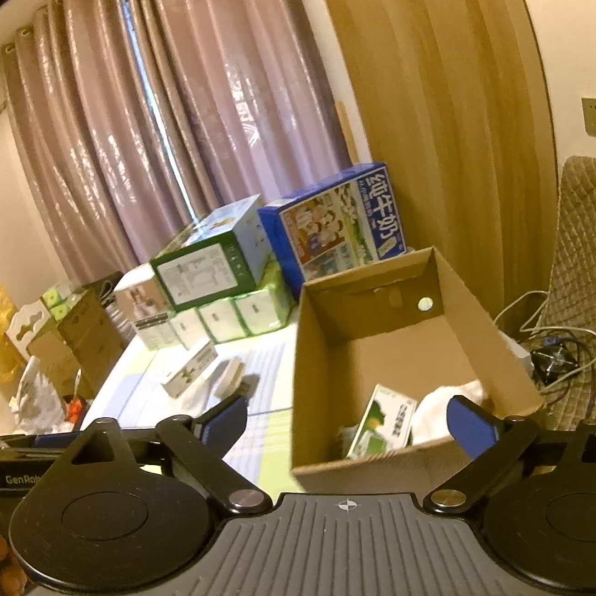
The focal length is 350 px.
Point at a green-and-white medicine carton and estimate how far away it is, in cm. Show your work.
Pixel: (385, 428)
Edge pixels: (360, 420), (408, 440)
Apparent size = √((408 - 360)² + (440 - 420)²) = 52 px
Actual size ≈ 5.8 cm
Distance from the camera = focal length · actual size / apparent size = 350 · 5.8 / 52 = 39.0 cm
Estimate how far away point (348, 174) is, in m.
0.662
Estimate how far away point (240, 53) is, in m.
1.158
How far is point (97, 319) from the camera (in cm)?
130.9
